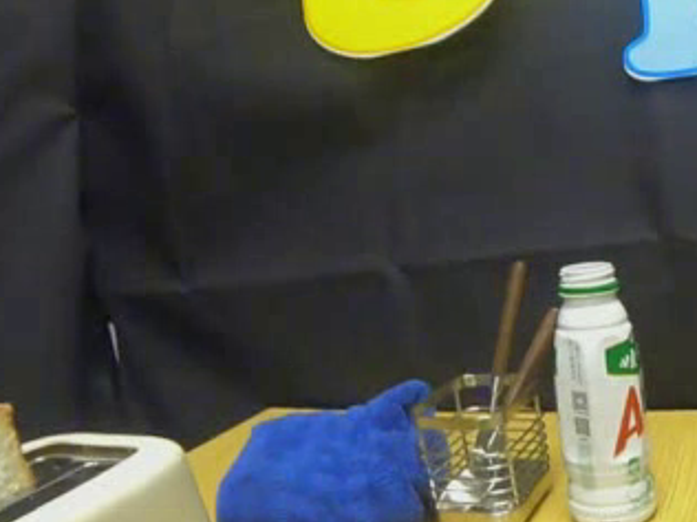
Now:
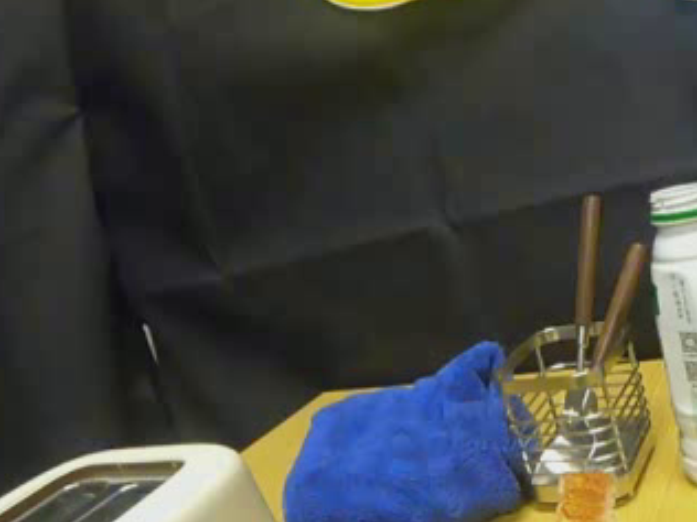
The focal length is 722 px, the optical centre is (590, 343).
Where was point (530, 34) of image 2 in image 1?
[495, 98]
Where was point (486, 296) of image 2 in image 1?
[428, 337]
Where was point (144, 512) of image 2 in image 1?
[96, 487]
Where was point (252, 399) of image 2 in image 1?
[200, 405]
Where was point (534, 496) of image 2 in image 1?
[437, 519]
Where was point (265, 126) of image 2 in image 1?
[245, 154]
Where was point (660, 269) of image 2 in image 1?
[561, 335]
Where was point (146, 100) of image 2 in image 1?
[140, 112]
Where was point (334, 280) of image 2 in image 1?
[289, 305]
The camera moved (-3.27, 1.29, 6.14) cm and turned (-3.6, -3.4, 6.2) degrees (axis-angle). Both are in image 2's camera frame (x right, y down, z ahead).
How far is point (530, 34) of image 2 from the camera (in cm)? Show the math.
Same point in image 1: (495, 98)
Lens distortion: too large to triangulate
Estimated depth ≈ 62.3 cm
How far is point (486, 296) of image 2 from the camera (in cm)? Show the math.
Same point in image 1: (428, 337)
Lens distortion: too large to triangulate
Estimated depth ≈ 72.7 cm
